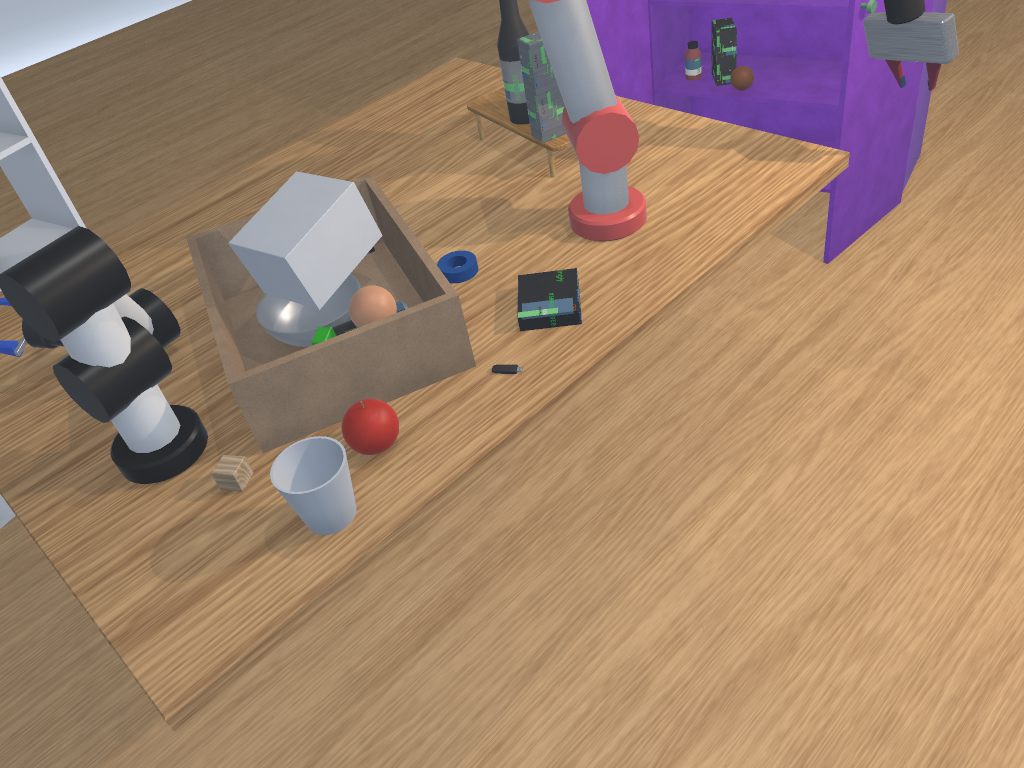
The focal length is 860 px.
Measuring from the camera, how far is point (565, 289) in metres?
1.215

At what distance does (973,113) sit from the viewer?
271.6 cm

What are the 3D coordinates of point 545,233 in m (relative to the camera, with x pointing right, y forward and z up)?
(0.054, 1.381, 0.243)

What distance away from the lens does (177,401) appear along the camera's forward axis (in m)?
1.207

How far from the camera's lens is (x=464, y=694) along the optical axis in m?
1.511

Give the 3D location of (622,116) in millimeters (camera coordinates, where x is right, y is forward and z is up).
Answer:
(156, 1211, 379)

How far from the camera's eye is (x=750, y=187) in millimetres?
1386

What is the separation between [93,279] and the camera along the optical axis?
3.018 ft

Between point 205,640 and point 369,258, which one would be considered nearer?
point 205,640

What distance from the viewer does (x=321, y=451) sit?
3.225 ft

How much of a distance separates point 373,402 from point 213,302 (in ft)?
0.971

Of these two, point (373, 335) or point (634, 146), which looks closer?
point (373, 335)

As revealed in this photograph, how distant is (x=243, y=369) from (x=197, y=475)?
0.536 ft

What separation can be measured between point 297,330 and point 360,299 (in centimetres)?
21.5

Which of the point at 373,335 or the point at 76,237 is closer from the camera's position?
the point at 76,237

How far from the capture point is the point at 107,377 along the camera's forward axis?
986mm

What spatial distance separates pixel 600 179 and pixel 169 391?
0.704 metres
